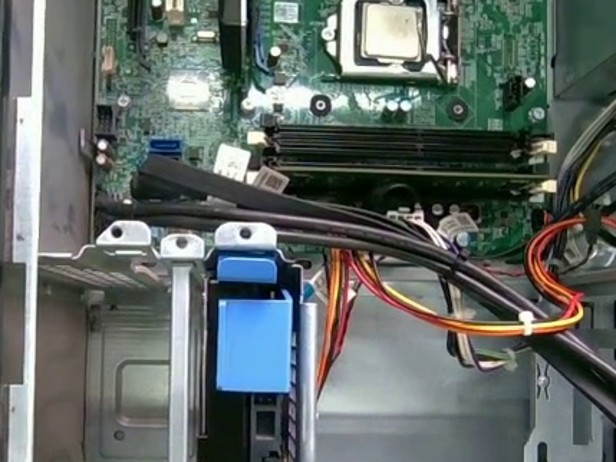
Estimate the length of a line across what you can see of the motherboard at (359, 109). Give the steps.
Physical size ≈ 24.3 cm
Endpoints: (96, 109), (547, 109)
Apparent size = 547 - 96 = 451 px
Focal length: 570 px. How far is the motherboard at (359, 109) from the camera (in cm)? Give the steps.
Depth = focal length * physical size / apparent size = 570 * 24.3 / 451 = 30.7 cm
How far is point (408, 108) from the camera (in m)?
0.303
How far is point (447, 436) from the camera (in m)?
0.318
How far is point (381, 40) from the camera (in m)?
0.301
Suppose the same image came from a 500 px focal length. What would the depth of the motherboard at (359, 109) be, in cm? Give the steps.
Depth = focal length * physical size / apparent size = 500 * 24.3 / 451 = 26.9 cm
